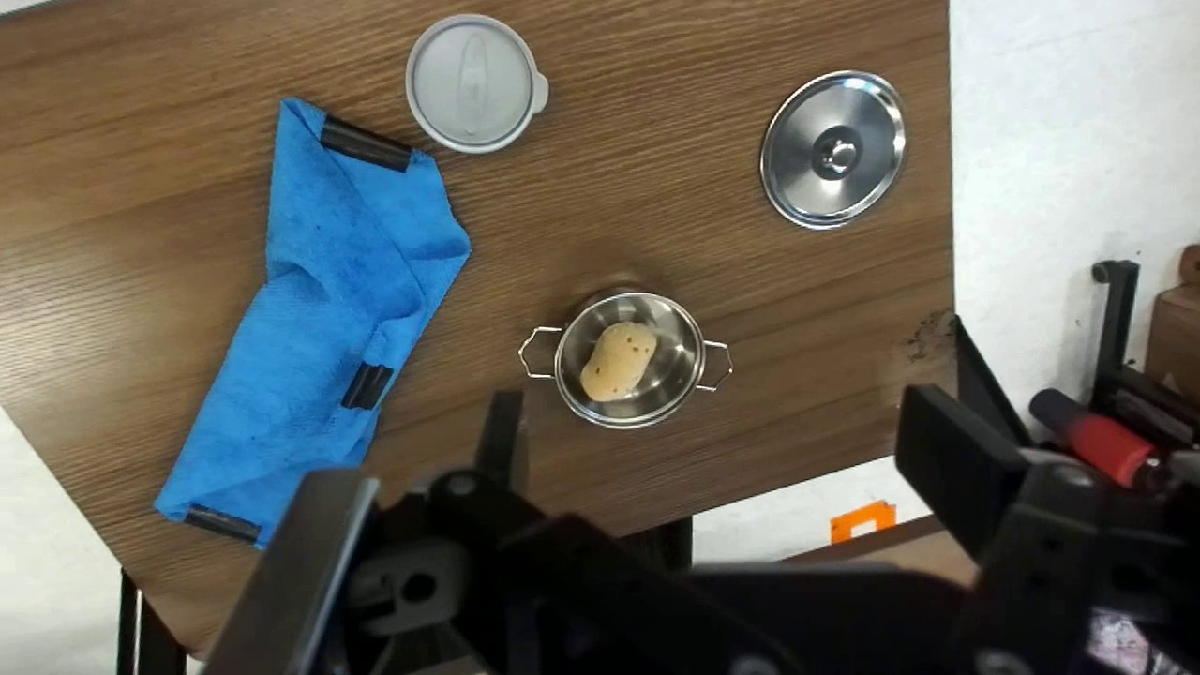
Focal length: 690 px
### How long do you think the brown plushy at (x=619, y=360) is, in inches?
approximately 2.5 in

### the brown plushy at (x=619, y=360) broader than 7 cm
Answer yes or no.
no

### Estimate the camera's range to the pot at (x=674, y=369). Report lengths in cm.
approximately 48.7 cm

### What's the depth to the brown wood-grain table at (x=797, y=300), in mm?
approximately 487 mm

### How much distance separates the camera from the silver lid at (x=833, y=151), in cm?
approximately 44.3 cm

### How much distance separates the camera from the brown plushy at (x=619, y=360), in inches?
approximately 18.2 in

